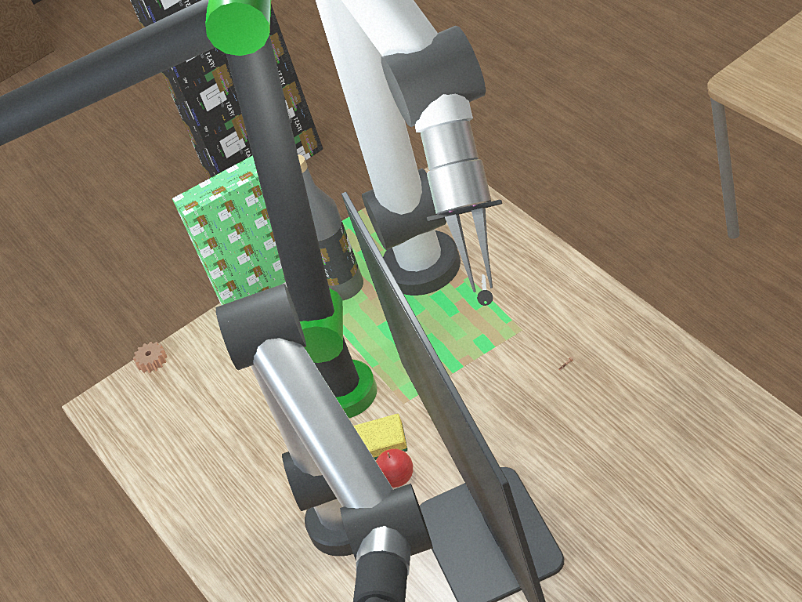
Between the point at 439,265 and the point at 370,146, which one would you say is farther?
the point at 439,265

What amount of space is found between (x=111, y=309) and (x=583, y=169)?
4.211 feet

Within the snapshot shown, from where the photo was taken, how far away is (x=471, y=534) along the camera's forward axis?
233.4cm

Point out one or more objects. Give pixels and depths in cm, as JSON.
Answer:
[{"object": "key", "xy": [484, 294], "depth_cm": 216.0}, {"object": "monitor", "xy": [455, 507], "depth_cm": 237.7}]

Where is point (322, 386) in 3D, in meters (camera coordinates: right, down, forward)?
(-0.106, 0.115, 2.082)

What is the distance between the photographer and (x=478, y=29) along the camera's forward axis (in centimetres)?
454.1

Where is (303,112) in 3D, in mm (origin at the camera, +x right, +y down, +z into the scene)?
(-265, -511, 4213)

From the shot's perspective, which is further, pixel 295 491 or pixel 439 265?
pixel 439 265

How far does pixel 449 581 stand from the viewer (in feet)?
7.499

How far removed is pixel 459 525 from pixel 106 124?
2.649 meters

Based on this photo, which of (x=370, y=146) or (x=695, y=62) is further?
(x=695, y=62)

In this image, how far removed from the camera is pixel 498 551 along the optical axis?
7.551 feet

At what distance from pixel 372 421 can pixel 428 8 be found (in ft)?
7.930

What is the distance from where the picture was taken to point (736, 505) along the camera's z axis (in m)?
2.269

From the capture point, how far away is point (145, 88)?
15.546 ft

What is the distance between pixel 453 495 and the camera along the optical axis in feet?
7.856

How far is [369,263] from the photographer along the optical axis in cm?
225.5

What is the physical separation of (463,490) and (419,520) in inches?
15.36
